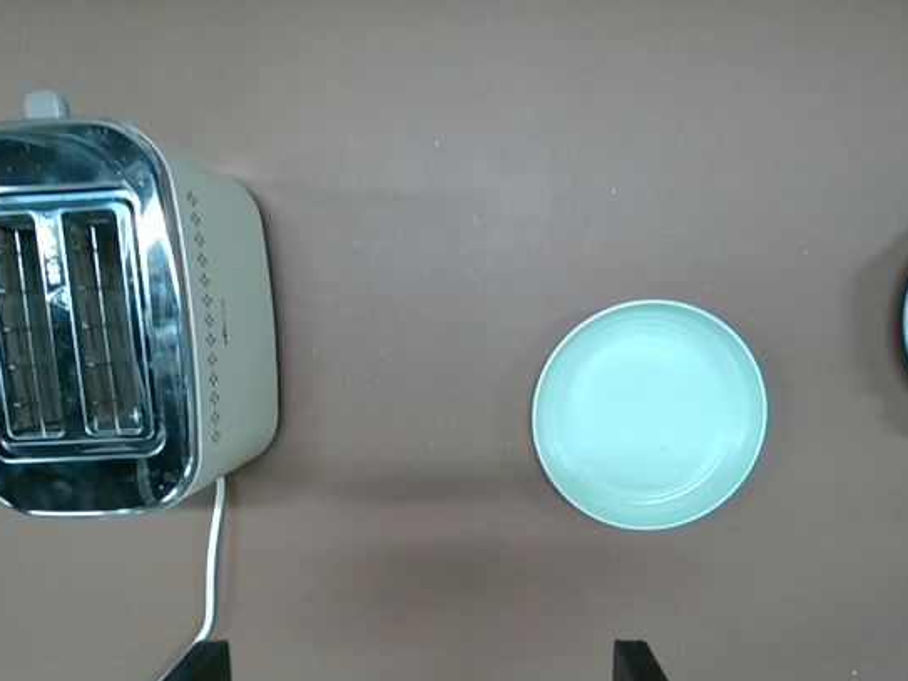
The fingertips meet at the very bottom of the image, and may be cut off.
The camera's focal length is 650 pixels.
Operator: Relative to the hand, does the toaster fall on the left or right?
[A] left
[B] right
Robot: [A] left
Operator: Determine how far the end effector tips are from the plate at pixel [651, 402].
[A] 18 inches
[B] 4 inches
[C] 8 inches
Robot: [A] 18 inches
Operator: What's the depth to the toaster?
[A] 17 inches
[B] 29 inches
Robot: [A] 17 inches
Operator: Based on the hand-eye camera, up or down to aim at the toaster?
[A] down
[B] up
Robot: [B] up
